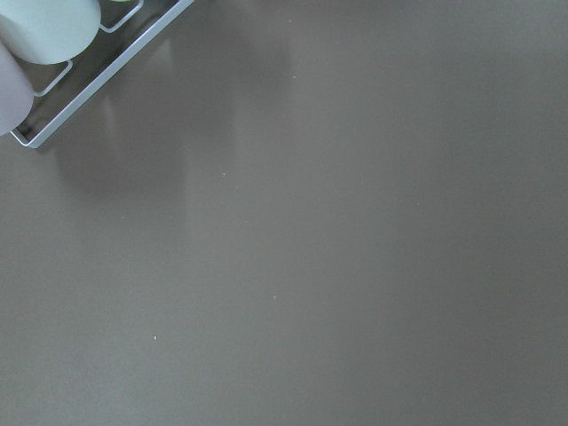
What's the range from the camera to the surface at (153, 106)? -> 15.2 inches
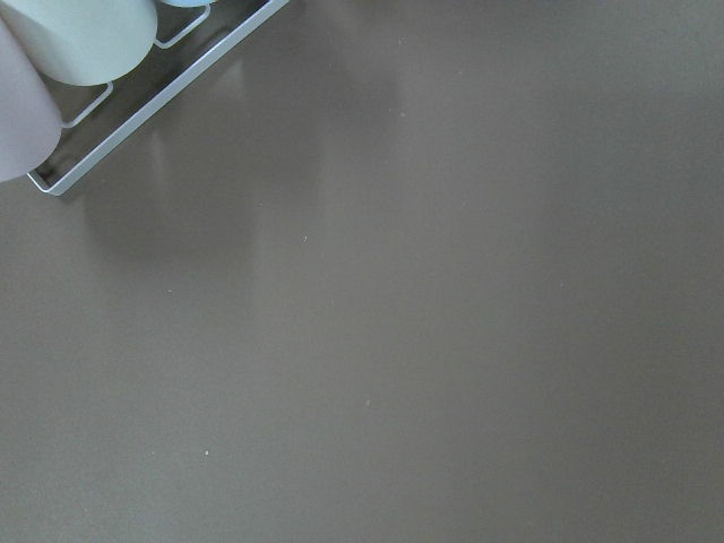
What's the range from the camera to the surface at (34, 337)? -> 14.7 inches
